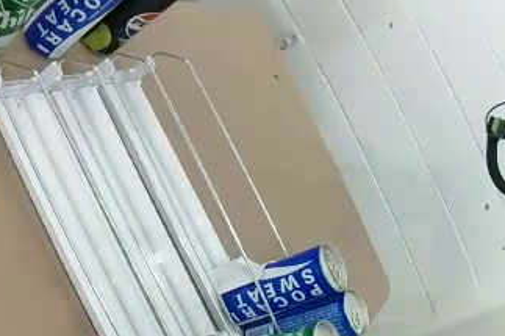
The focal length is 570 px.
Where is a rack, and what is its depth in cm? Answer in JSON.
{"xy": [130, 228], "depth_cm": 54.8}
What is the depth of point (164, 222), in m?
0.596
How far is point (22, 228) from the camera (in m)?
0.462
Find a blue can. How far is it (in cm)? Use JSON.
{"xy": [310, 275], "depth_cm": 54.3}
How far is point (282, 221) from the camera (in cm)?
79.7
